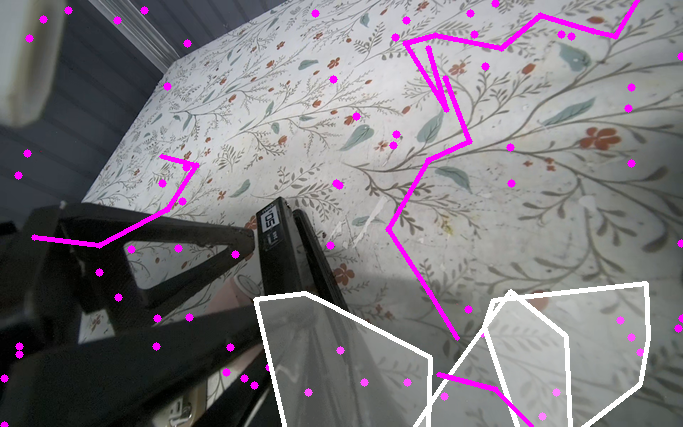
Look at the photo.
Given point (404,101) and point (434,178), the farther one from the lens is point (404,101).
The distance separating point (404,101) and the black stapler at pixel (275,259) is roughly one hundred sixty-six millimetres.
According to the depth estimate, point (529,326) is one hundred twelve millimetres from the camera.
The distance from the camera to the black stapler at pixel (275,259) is one hundred forty-one millimetres.
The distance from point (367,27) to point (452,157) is two hundred twelve millimetres.
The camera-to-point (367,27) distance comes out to two hundred eighty-seven millimetres.
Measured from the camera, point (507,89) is one hundred seventy-one millimetres away.
